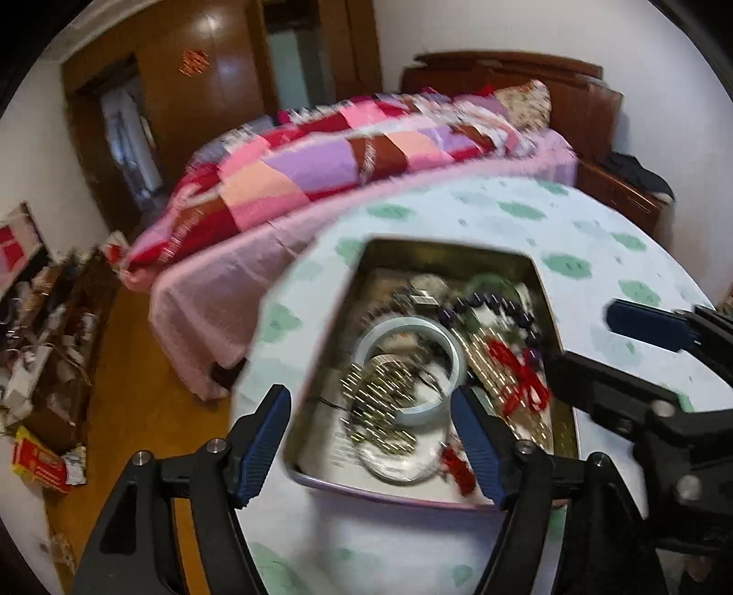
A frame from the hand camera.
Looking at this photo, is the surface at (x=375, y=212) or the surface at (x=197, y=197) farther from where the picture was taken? surface at (x=197, y=197)
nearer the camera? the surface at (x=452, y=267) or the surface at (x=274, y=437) surface at (x=274, y=437)
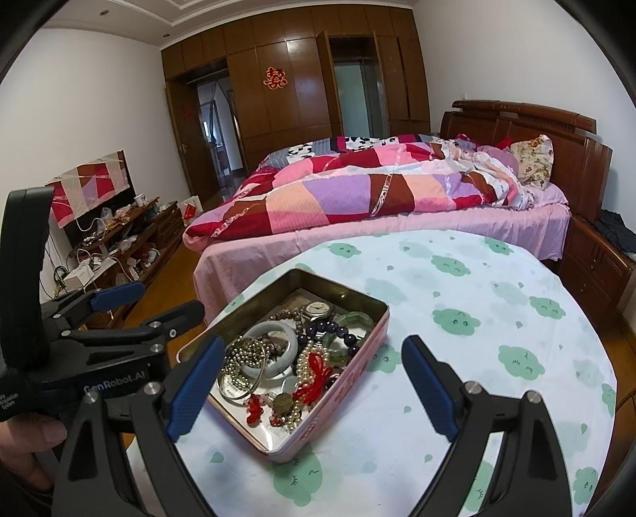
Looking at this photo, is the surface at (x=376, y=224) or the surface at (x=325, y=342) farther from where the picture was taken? surface at (x=376, y=224)
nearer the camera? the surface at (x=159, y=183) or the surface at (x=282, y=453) surface at (x=282, y=453)
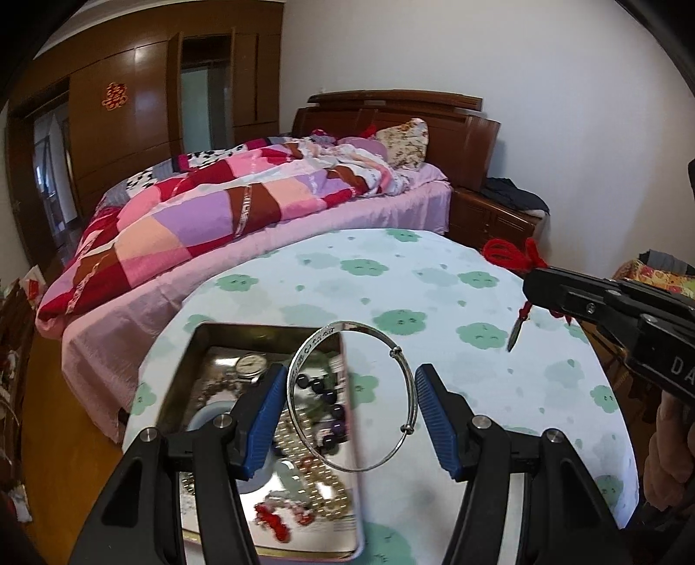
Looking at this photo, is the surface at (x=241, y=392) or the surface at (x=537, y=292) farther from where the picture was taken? surface at (x=241, y=392)
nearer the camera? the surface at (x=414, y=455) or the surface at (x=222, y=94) surface at (x=414, y=455)
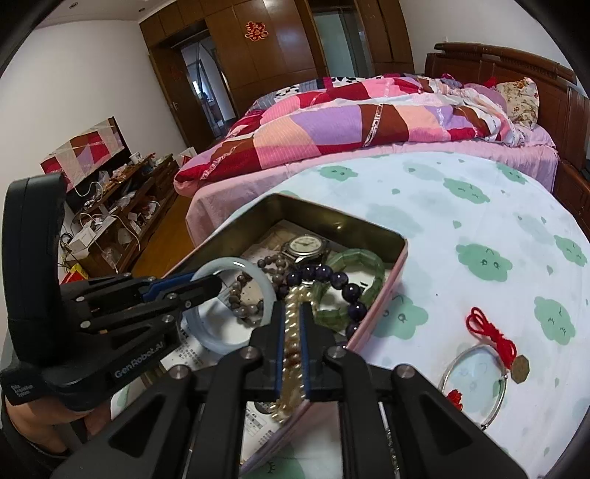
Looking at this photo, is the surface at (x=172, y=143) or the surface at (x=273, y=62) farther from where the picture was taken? surface at (x=172, y=143)
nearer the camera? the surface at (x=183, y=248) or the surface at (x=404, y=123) surface at (x=404, y=123)
